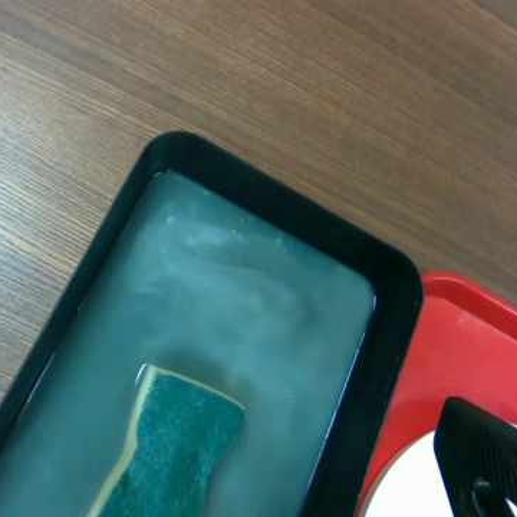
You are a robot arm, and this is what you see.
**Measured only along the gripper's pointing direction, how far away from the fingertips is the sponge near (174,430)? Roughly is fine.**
0.11 meters

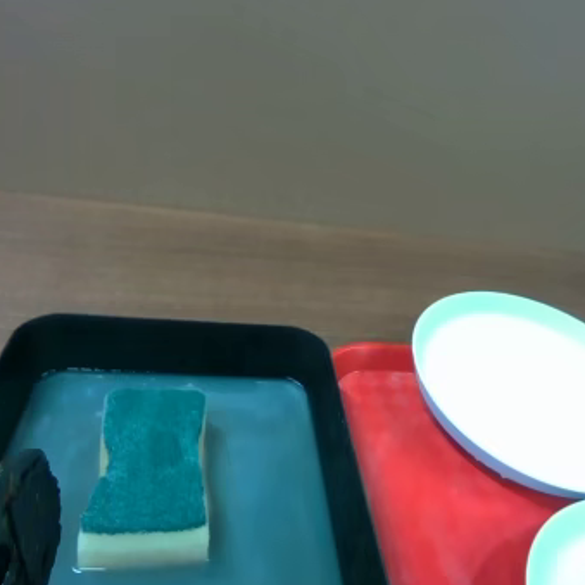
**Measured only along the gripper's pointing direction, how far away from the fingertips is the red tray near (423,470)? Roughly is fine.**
0.18 meters

